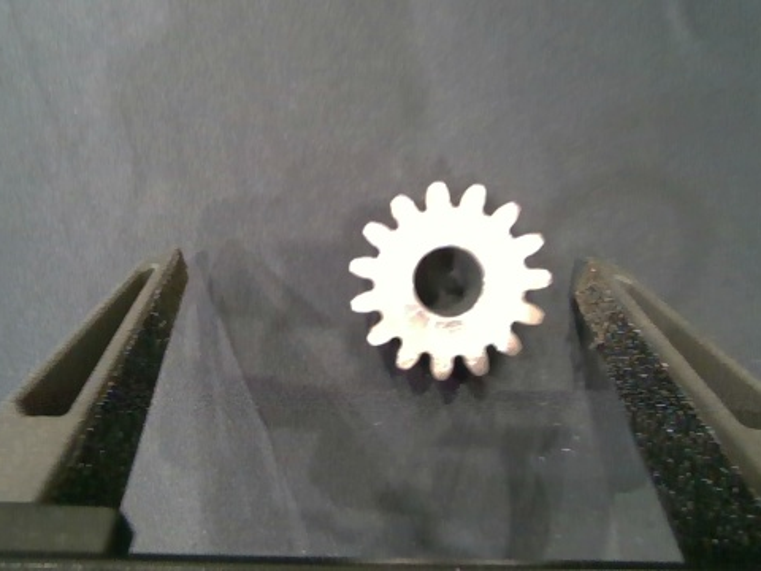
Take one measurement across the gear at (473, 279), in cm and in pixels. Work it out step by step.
Actual size ≈ 3.7 cm
Endpoints: (375, 284), (551, 276)
Size in the image = √((551 − 375)² + (284 − 276)²) = 176 px
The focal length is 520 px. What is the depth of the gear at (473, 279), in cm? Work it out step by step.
Depth = focal length × actual size ÷ size in the image = 520 × 3.7 ÷ 176 = 10.9 cm
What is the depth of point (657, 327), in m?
0.10
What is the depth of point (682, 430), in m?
0.08
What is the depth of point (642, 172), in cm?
13.0
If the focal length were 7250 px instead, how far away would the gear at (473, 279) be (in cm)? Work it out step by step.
Depth = focal length × actual size ÷ size in the image = 7250 × 3.7 ÷ 176 = 152.4 cm
